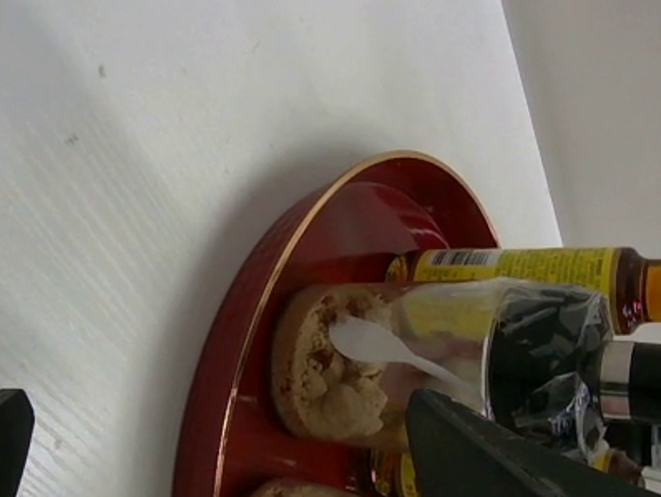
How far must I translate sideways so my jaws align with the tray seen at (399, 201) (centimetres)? 8.6 cm to the right.
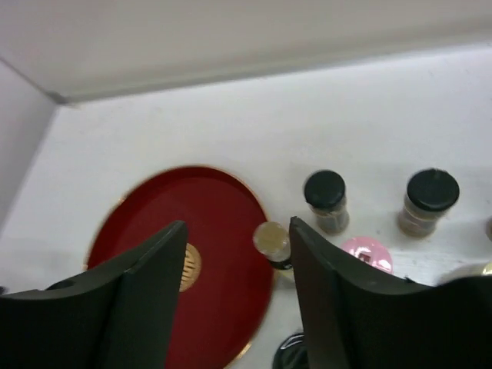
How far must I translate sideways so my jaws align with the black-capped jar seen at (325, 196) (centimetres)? 8.1 cm to the right.
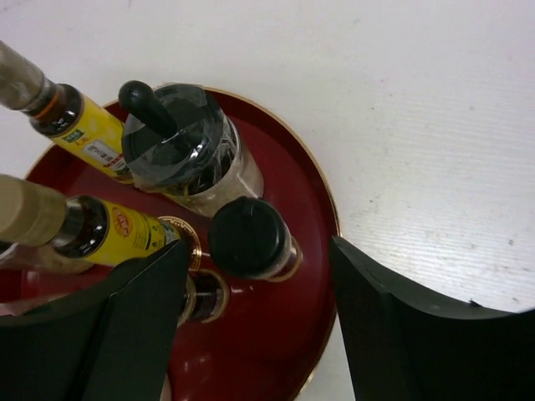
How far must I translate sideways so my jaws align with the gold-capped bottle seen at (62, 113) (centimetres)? 12.1 cm to the left.
